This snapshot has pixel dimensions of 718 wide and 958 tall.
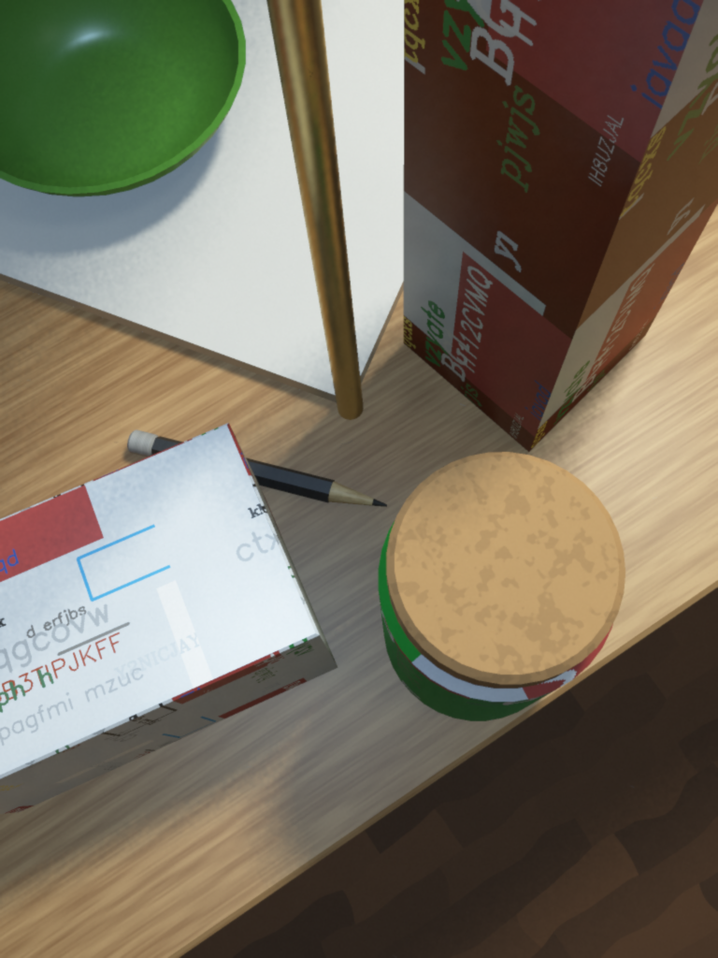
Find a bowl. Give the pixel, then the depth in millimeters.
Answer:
(112, 89), 385 millimeters

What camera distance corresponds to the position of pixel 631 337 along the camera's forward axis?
0.325m

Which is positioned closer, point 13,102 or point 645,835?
point 13,102

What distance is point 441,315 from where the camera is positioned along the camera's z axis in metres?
0.304

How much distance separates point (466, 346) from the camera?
0.307m

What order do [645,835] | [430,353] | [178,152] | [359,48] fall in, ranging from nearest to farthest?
[430,353] → [178,152] → [359,48] → [645,835]

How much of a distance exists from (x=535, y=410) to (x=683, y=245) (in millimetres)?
69

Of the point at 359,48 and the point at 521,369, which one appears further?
the point at 359,48

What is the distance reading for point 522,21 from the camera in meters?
0.174

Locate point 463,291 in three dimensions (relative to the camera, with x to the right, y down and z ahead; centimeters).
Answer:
(3.3, -5.9, 27.8)

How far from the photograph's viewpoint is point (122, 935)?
289 mm

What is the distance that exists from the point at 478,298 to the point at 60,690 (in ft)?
0.545

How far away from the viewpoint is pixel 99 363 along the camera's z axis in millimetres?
355

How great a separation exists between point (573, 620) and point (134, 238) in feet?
0.816

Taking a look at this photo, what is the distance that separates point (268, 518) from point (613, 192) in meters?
0.125

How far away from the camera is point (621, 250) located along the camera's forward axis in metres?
0.217

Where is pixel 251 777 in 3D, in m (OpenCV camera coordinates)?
(-0.037, 0.102, 0.302)

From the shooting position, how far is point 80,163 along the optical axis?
0.373 meters
